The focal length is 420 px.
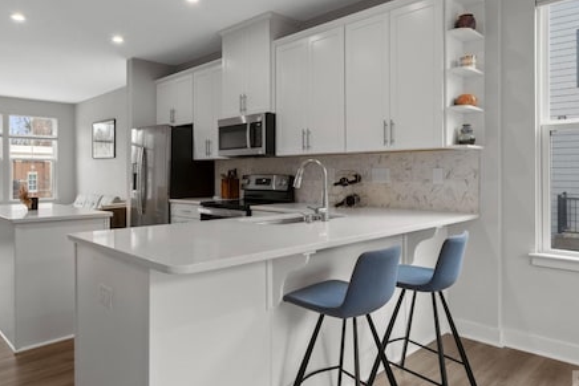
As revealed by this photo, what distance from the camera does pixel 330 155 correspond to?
3877mm

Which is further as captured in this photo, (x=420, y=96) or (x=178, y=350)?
(x=420, y=96)

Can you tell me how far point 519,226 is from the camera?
284 cm

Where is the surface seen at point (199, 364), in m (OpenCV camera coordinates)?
(-0.35, 0.66, 1.67)

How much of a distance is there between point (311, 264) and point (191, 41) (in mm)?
3488

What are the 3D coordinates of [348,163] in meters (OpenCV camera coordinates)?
(0.53, -0.27, 3.74)

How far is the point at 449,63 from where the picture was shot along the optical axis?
274 cm

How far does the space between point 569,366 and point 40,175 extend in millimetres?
9006

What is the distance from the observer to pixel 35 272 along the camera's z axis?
295 cm

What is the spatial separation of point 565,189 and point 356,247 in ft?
5.00

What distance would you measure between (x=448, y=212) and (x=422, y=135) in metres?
0.60

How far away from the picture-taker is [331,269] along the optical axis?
7.24ft

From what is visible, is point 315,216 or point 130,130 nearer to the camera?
point 315,216

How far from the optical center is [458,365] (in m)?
2.66

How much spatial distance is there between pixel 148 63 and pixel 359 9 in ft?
10.1

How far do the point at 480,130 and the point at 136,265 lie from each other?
7.96 ft

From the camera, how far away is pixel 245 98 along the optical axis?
411cm

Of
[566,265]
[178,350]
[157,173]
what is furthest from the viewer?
[157,173]

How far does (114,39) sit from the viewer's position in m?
4.49

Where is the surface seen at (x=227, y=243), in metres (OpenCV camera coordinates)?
(-0.26, 0.20, 1.74)

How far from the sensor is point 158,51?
16.3 feet

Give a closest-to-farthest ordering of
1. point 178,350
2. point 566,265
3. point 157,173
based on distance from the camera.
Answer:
point 178,350 < point 566,265 < point 157,173

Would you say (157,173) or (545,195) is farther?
(157,173)
